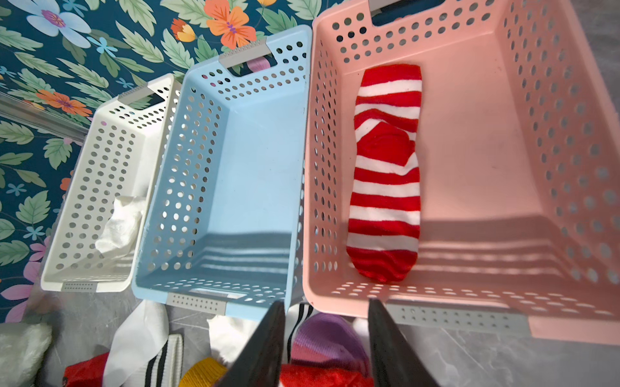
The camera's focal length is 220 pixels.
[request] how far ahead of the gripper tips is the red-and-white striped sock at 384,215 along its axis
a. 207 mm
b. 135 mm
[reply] b
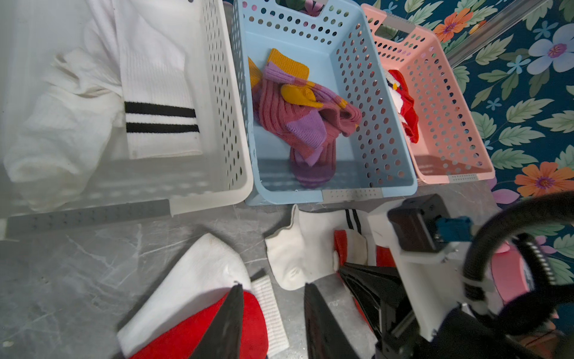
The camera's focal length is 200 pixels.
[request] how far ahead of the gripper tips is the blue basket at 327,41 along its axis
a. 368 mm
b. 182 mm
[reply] a
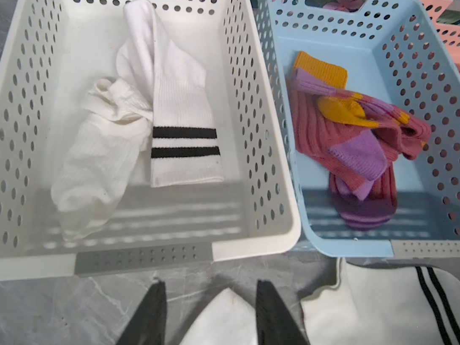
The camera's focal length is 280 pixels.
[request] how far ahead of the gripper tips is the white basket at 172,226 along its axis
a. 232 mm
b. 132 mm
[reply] b
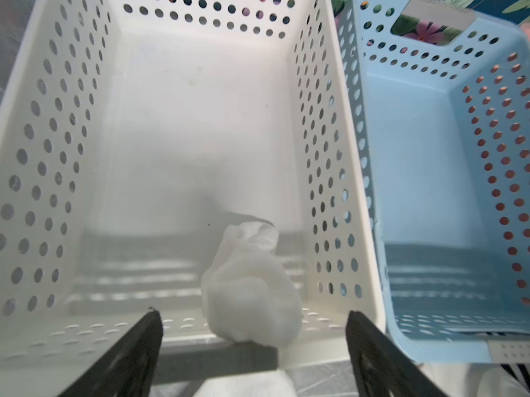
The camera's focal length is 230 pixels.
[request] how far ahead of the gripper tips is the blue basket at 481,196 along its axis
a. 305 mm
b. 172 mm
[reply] b
